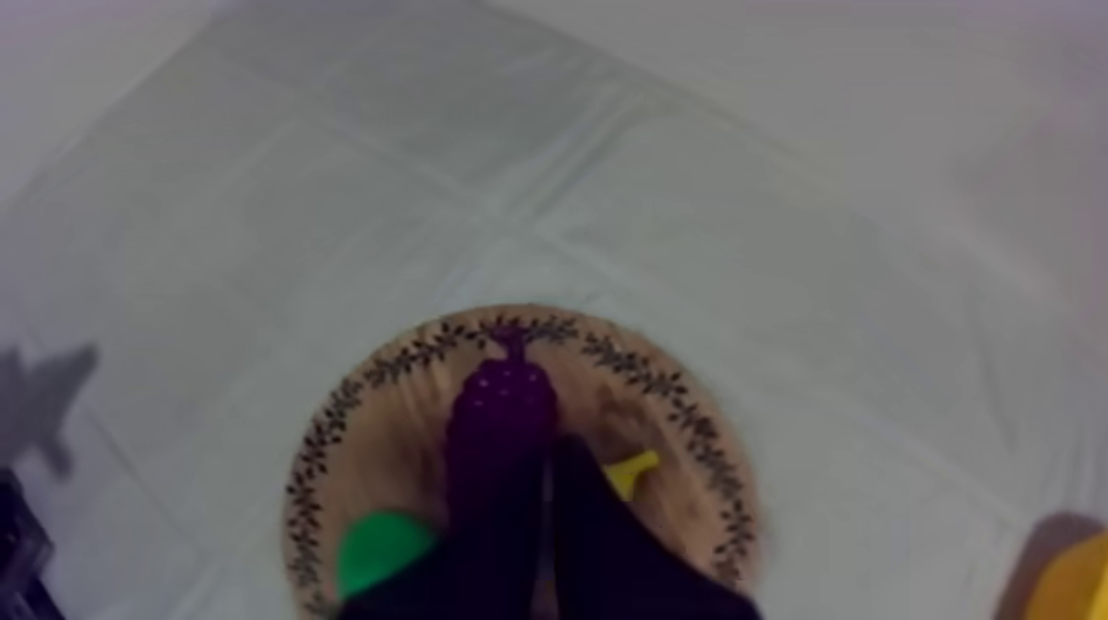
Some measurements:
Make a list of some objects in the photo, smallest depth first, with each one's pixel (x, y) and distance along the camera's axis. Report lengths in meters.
green toy: [378, 546]; 0.331 m
purple toy grapes: [505, 413]; 0.371 m
yellow object: [624, 475]; 0.385 m
round wooden plate: [376, 439]; 0.404 m

